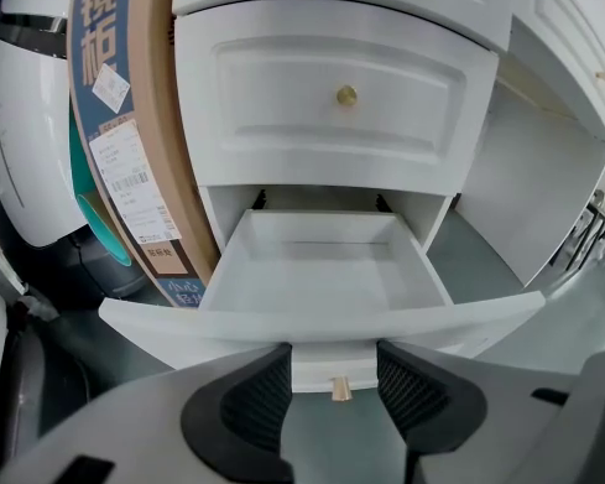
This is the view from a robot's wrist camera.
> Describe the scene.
A gripper with two dark, textured jaws is in front of a white cabinet with an open, empty drawer. A closed drawer sits above it, and a tall cardboard box with labels stands to the left. The floor is greyish green.
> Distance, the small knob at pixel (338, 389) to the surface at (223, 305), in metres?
0.152 m
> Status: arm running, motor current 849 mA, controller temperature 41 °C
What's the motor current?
The motor current is 849 mA.
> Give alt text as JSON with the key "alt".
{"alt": "Gripper jaws in front of an open, empty white drawer, with a cardboard box beside the cabinet"}
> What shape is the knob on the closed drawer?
Round
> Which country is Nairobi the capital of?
Kenya
